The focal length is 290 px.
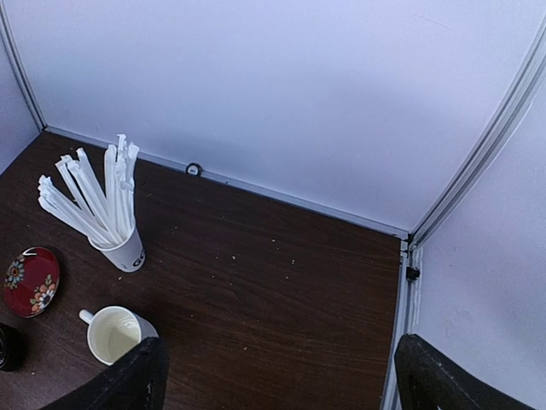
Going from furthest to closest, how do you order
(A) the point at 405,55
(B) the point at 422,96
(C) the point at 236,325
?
(C) the point at 236,325 → (B) the point at 422,96 → (A) the point at 405,55

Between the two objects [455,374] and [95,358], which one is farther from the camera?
[95,358]

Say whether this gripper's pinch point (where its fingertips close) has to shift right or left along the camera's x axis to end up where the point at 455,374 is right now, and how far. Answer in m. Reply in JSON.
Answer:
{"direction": "right", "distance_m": 0.048}

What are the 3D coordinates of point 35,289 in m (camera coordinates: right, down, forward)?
(-0.483, 0.174, 0.419)

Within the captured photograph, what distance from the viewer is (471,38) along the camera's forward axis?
308 millimetres

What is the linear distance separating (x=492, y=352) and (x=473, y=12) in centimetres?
45.9

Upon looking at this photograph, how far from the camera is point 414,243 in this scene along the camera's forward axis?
0.609 meters

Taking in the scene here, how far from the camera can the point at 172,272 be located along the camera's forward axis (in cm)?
50.3

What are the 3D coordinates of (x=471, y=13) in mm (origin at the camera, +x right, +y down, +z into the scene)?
(272, -266, 281)

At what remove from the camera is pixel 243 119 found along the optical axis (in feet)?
1.786

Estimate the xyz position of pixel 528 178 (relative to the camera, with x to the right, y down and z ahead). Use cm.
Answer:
(35.8, -3.5, 30.3)

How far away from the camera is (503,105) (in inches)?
13.86

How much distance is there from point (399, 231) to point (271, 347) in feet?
1.255

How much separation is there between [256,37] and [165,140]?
1.148ft

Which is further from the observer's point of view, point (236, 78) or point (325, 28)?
point (236, 78)

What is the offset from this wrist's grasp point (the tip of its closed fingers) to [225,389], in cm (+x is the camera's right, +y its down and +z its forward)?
(-8.3, 24.0, 29.4)

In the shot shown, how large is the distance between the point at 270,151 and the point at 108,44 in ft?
1.400

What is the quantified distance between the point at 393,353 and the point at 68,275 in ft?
2.092

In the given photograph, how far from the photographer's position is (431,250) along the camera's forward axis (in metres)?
0.555

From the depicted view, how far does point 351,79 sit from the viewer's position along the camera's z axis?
42.5cm

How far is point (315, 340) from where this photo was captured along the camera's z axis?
1.486ft

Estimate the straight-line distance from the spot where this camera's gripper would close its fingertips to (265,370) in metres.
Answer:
0.388

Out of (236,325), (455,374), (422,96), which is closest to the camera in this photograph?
(455,374)

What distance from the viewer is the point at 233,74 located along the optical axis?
18.80 inches

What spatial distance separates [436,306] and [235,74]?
0.554 m

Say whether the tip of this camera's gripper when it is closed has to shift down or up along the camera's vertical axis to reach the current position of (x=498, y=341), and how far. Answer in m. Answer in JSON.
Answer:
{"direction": "down", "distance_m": 0.122}
